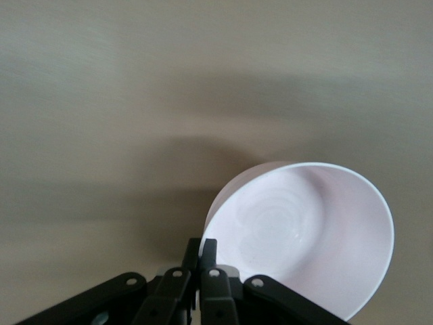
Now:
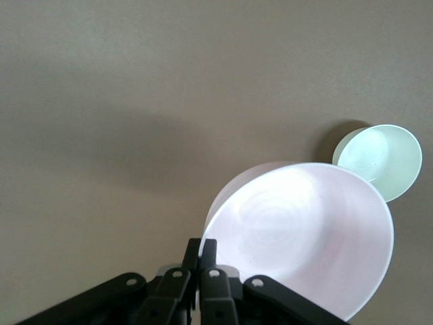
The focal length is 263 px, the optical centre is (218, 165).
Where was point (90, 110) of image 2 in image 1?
[122, 258]
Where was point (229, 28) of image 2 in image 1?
[335, 93]
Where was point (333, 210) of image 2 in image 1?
moved
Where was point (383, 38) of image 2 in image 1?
out of view
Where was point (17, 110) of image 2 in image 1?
out of view
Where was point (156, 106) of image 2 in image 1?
hidden
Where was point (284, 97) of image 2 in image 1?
[414, 175]
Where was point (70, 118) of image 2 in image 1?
[88, 277]
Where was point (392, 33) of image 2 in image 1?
out of view
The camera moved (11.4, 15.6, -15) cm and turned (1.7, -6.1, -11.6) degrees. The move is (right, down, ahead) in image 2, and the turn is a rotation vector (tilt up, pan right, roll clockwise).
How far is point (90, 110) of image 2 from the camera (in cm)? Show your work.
Same point in image 1: (122, 258)
Lens distortion: small
Corrected for the turn = (122, 258) rotated by (-1.7, 6.1, 11.6) degrees = (135, 245)
Shift in y = 245 - 110 = 135 px
Pixels from centre = 245 - 165 = 80 px
Depth = (focal length * move down - pixels from centre * move ahead) / shift = (263 * 15.6 - 80 * (-15)) / 135 = (4102.8 - (-1200)) / 135 = 5302.8 / 135 = 39.3 cm
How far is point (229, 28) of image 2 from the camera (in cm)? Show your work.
Same point in image 1: (335, 93)
Lens distortion: small
Corrected for the turn = (335, 93) rotated by (-1.7, 6.1, 11.6) degrees = (382, 126)
Shift in x = 382 - 229 = 153 px
Pixels from centre = 382 - 218 = 164 px
Depth = (focal length * move right - pixels from centre * move ahead) / shift = (263 * 11.4 - 164 * (-15)) / 153 = (2998.2 - (-2460)) / 153 = 5458.2 / 153 = 35.7 cm
